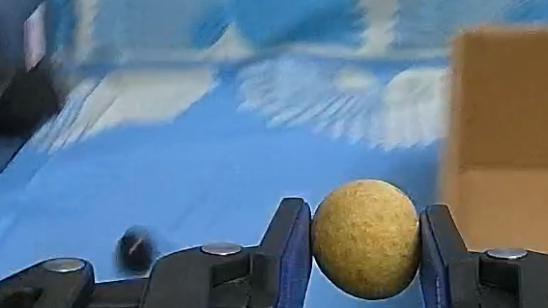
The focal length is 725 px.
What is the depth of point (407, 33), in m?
0.679
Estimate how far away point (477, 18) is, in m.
0.673
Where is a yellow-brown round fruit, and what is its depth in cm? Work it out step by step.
Position in the image: (366, 238)
Edge pixels: (366, 180), (366, 299)
Size in the image = 299 - 180 = 119 px
Real size ≈ 2.2 cm
Distance = focal length · real size / size in the image = 725 · 2.2 / 119 = 13.4 cm
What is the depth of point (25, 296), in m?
0.081
